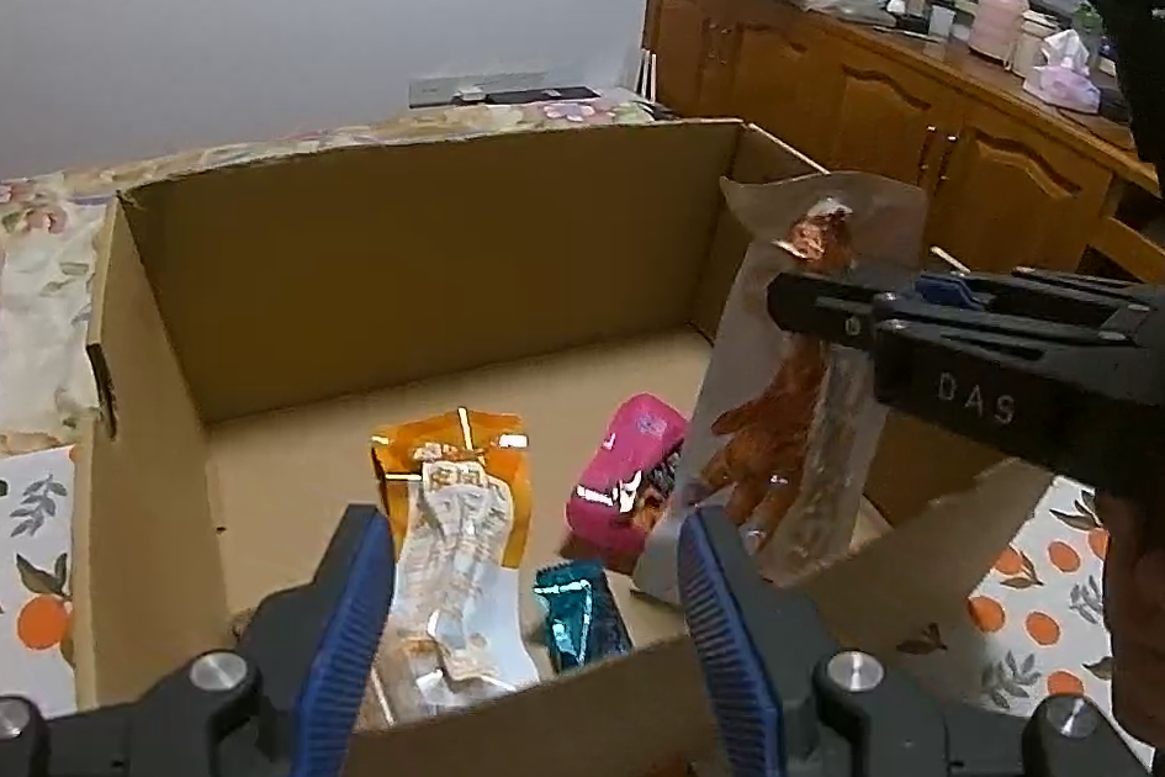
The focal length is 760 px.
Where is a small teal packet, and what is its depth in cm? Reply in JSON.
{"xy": [577, 616], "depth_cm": 25.6}
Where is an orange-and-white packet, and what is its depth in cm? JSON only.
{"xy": [454, 535], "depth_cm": 28.0}
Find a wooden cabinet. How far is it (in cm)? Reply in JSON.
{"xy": [891, 116], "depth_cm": 150.1}
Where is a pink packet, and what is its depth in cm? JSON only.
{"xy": [626, 461], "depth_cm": 30.0}
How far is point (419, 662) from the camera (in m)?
0.232
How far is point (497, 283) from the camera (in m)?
0.368
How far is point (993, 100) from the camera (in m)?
1.250
